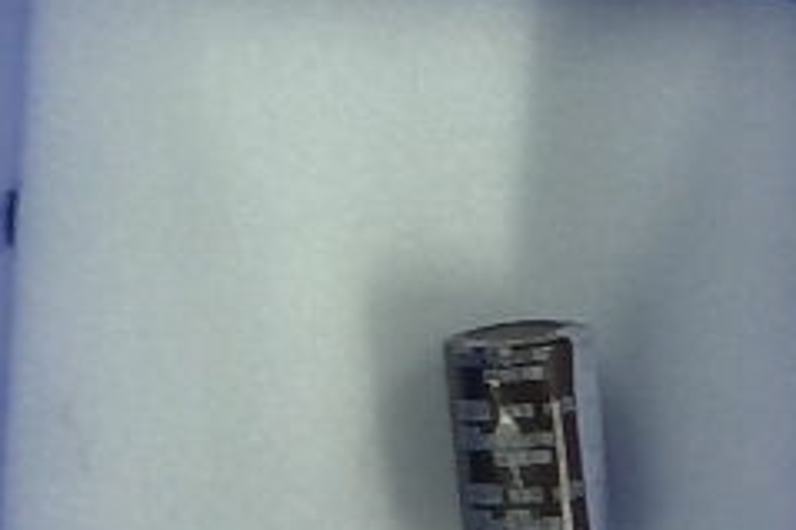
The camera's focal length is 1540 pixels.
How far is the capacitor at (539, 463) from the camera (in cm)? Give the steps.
Actual span: about 2.9 cm
Edge pixels: (458, 471), (600, 458)
Span in the image = sqrt((600 - 458)^2 + (471 - 458)^2) = 143 px
Depth = focal length * actual span / span in the image = 1540 * 2.9 / 143 = 31.2 cm
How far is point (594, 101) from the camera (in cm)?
33.3
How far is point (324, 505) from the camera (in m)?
0.32
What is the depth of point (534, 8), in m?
0.33
